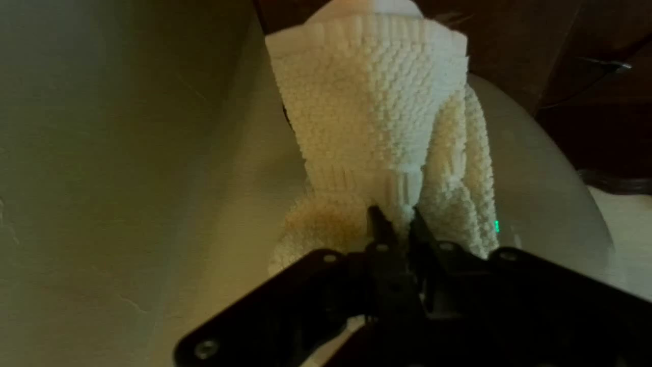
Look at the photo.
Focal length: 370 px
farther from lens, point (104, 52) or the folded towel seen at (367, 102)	point (104, 52)
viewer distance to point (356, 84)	14.4 centimeters
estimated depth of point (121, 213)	38.9 centimeters
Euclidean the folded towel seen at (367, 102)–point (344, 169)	3.2 centimeters
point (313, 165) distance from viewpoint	17.0 centimeters
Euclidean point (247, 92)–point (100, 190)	30.7 centimeters
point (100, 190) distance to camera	36.1 centimeters
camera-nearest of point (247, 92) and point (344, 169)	point (344, 169)
